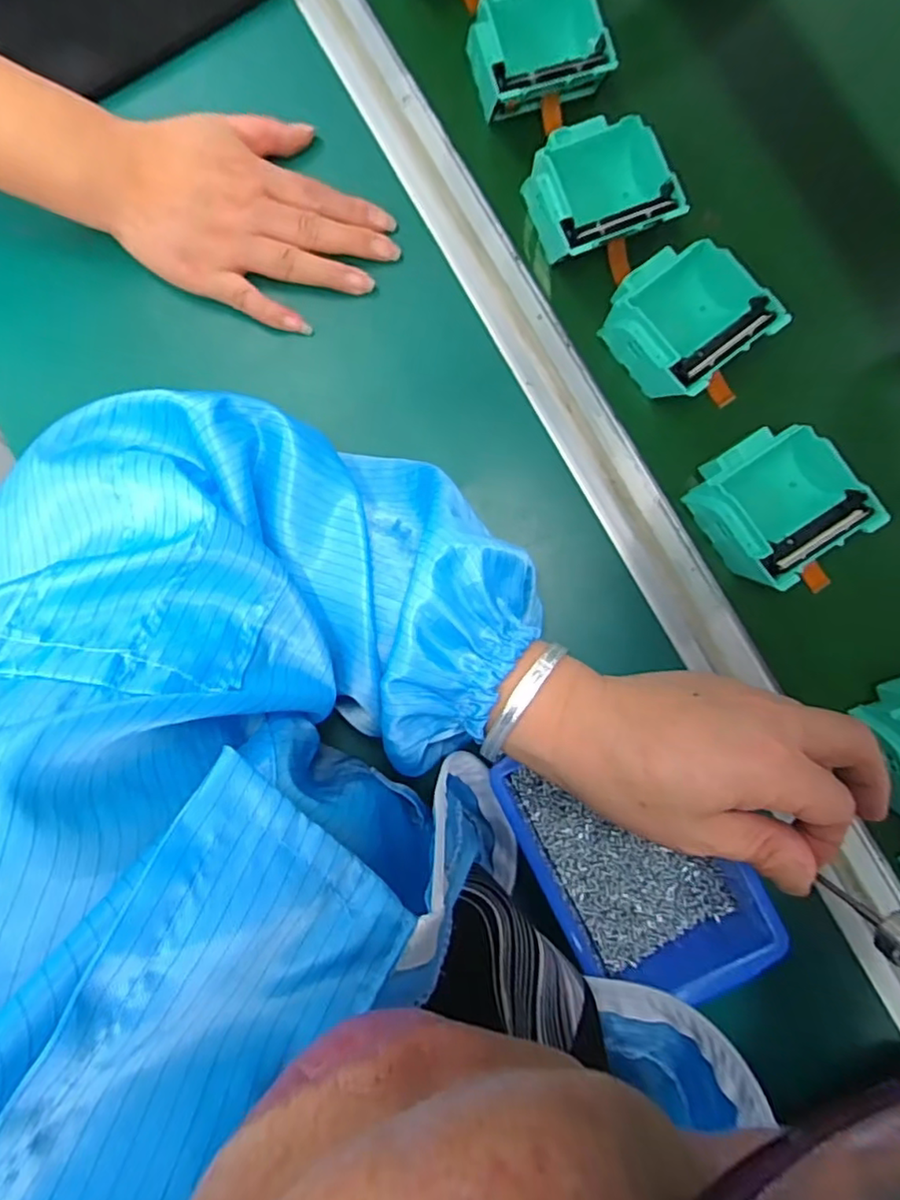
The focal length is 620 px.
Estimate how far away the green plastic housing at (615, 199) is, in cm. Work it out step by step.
Edges: (526, 209), (664, 155)
True span ≈ 9.0 cm
Span in the image = √((664 - 526)² + (209 - 155)²) = 148 px
Distance = focal length · true span / span in the image = 620 · 9.0 / 148 = 37.7 cm
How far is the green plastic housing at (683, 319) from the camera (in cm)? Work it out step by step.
Edges: (622, 367), (746, 269)
True span ≈ 9.3 cm
Span in the image = √((746 - 622)² + (367 - 269)²) = 158 px
Distance = focal length · true span / span in the image = 620 · 9.3 / 158 = 36.5 cm
